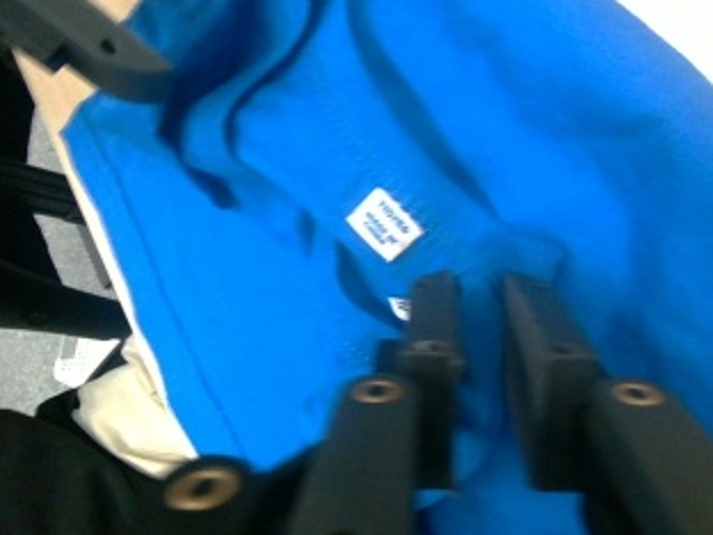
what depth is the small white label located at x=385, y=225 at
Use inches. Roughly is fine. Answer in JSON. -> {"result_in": 5}
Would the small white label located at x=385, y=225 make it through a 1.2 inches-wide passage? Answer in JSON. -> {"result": true}
